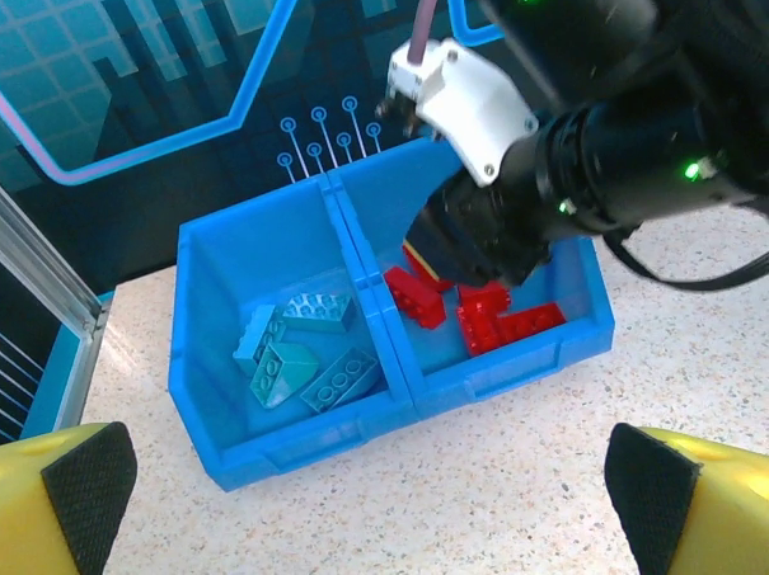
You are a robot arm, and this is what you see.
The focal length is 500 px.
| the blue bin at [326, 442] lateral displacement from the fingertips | 3 centimetres left |
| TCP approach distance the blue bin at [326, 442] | 19 centimetres |
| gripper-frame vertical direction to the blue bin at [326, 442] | down |
